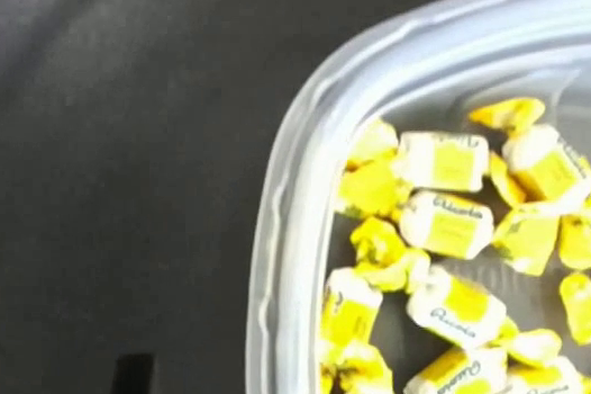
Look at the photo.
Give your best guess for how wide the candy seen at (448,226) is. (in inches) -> 0.6 in
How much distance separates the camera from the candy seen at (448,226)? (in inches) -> 8.4 in
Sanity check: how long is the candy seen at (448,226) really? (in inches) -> 1.0 in
